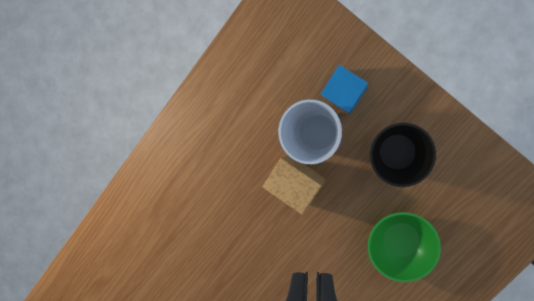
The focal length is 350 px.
**Move the end effector until it points at the block at column 344, row 89 — how far in each direction, sideways and vertical?**
right by 3.8 centimeters / up by 5.3 centimeters

**What side-to-side motion aligns the claw with the bowl at column 404, row 247?**
right by 12.9 centimeters

**Is the cup at column 403, row 155 less than 50 centimeters from the gripper's fingertips? Reply YES or NO.**
YES

**What's the approach-axis offset to the block at column 344, row 89 from the fingertips?**
34.2 centimeters

**To center the gripper on the box at column 294, row 183, go left or right?**
left

**I need the approach-axis distance from the fingertips to the box at column 294, row 183.**
30.8 centimeters

